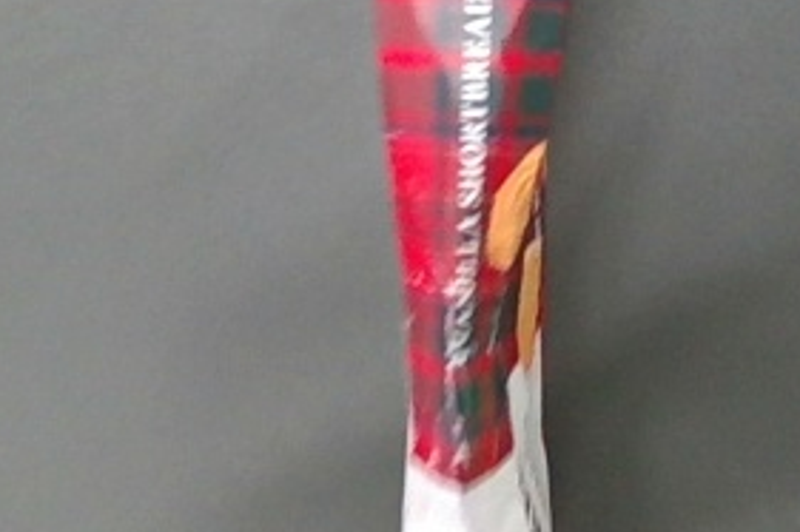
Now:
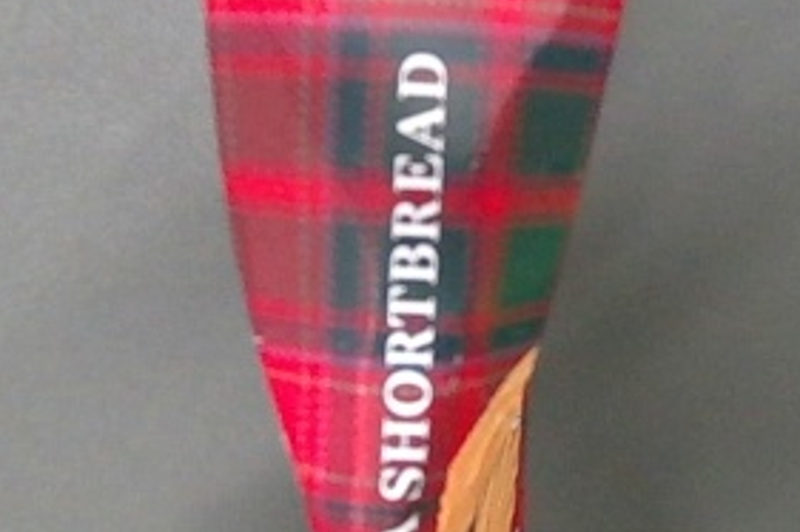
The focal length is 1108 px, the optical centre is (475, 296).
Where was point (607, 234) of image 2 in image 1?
[684, 189]
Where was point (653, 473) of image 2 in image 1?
[699, 388]
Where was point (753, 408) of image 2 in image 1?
[785, 344]
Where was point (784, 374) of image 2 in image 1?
out of view
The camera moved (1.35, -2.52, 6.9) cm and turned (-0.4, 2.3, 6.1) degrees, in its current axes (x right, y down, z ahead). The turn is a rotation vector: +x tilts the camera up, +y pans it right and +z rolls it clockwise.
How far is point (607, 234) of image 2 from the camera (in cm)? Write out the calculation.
Match in image 1: (684, 189)
Lens distortion: small
Corrected for the turn = (684, 189) rotated by (0.4, -2.3, -6.1) degrees = (626, 163)
Shift in y = 163 - 234 = -71 px
Pixels from centre = 163 - 296 = -133 px
Depth = (focal length * move down - pixels from centre * move ahead) / shift = (1108 * (-2.52) - (-133) * 6.9) / (-71) = (-2792.16 - (-917.7)) / (-71) = -1874.46 / (-71) = 26.4 cm
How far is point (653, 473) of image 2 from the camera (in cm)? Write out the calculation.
Match in image 1: (699, 388)
Lens distortion: small
Corrected for the turn = (699, 388) rotated by (0.4, -2.3, -6.1) degrees = (661, 358)
Shift in y = 358 - 473 = -115 px
Pixels from centre = 358 - 296 = 62 px
Depth = (focal length * move down - pixels from centre * move ahead) / shift = (1108 * (-2.52) - 62 * 6.9) / (-115) = (-2792.16 - 427.8) / (-115) = -3219.96 / (-115) = 28.0 cm
